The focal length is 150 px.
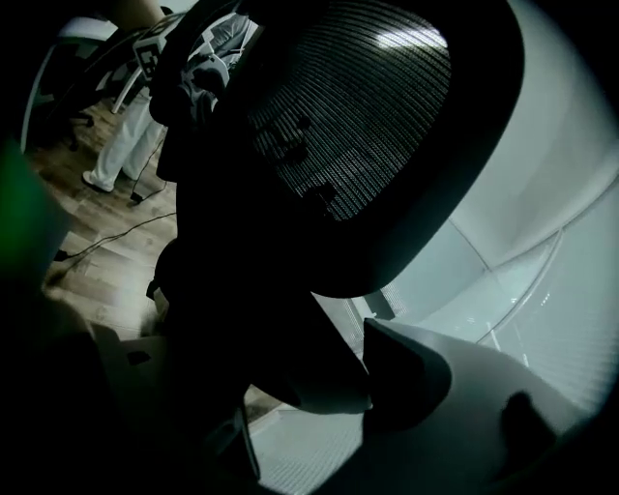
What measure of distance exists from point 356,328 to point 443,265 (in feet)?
4.59

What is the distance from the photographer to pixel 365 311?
1.71 m

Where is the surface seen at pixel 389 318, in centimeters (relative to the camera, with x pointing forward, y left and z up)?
(164.4, -99.9, -92.6)

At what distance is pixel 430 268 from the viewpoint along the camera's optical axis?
63.21 inches

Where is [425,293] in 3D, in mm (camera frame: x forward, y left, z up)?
(1542, -1443, -595)

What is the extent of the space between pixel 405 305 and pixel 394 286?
28.4cm

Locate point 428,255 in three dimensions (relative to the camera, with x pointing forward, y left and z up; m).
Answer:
(1.665, -1.584, -0.121)

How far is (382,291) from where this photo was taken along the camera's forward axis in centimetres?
182.7

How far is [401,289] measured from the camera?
1.71 m

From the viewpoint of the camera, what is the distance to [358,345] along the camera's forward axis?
1517mm

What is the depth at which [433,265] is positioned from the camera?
159.5 centimetres

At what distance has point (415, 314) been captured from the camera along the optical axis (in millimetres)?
1504

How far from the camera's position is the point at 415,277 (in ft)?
5.48

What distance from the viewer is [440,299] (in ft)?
4.64
